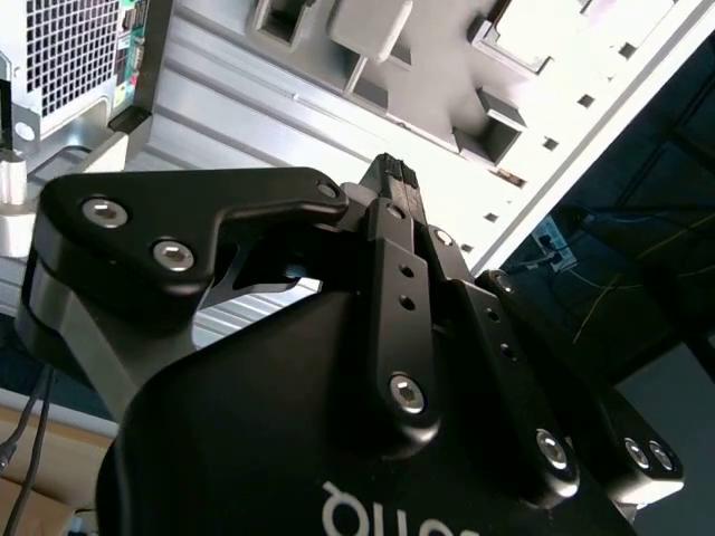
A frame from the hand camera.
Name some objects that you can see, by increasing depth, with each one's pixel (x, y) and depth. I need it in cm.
gray plastic block: [371, 29], 18.1 cm
metal mesh case: [72, 44], 23.1 cm
green circuit board: [131, 39], 28.8 cm
white power socket: [549, 227], 136.5 cm

